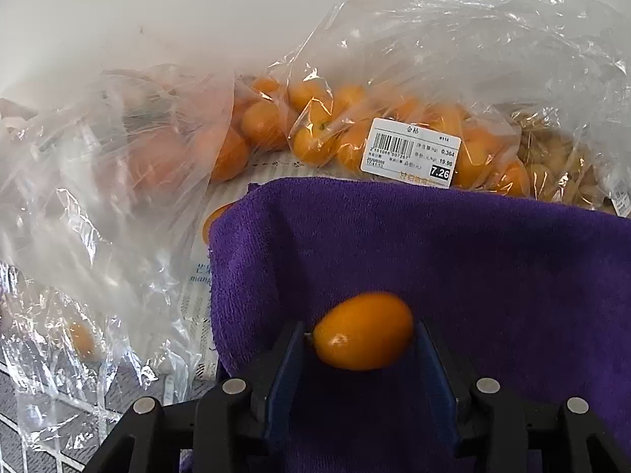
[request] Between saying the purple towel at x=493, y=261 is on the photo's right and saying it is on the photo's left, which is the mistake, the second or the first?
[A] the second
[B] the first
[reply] A
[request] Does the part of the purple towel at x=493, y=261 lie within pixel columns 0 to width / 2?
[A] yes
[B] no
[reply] B
